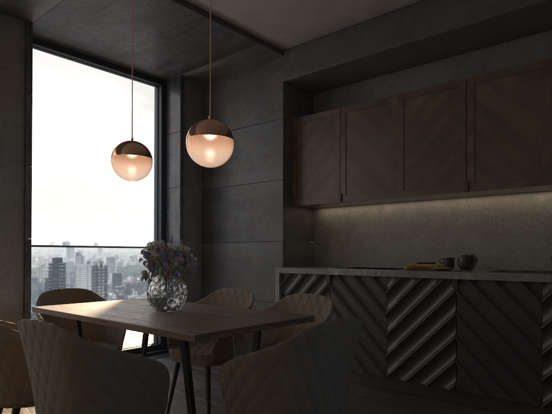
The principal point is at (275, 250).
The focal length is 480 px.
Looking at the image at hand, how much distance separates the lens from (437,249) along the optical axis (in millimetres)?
4101

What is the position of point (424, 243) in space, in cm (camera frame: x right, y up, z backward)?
(130, 6, -418)

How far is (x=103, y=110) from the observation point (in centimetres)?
477

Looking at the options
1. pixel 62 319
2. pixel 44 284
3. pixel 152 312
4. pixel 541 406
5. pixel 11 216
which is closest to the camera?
pixel 152 312

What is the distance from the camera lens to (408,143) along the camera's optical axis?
12.9ft

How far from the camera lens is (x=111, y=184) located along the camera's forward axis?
484 cm

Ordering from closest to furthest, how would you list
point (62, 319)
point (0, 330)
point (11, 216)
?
point (0, 330), point (62, 319), point (11, 216)

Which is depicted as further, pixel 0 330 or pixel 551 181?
pixel 551 181

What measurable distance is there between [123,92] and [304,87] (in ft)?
6.14

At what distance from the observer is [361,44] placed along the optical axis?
4.05m

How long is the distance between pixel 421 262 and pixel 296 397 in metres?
2.51

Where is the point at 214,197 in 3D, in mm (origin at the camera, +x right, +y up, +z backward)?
(-681, 592, -5255)

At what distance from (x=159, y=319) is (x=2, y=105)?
108 inches

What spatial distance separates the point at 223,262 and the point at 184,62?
2.08 metres

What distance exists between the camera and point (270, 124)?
4.72 m

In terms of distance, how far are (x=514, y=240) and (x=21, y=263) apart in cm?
396

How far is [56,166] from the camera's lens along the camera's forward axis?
4414 millimetres

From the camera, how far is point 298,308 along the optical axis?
2.96 m

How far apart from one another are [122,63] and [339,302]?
10.6 ft

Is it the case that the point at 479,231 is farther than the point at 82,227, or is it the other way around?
the point at 82,227

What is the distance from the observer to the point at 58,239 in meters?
4.42

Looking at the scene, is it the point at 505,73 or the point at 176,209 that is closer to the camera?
the point at 505,73

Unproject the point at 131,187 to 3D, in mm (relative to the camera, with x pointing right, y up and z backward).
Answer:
(-1522, 666, -5005)
